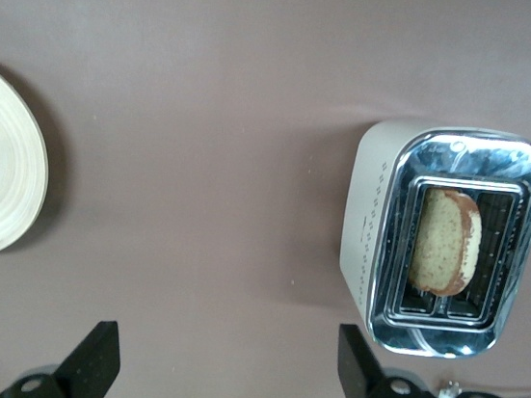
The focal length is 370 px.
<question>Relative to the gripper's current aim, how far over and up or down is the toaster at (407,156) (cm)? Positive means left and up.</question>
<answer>-15.7, 7.5</answer>
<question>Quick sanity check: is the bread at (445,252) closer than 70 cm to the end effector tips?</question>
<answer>Yes.</answer>
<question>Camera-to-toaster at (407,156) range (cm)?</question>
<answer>35.7</answer>
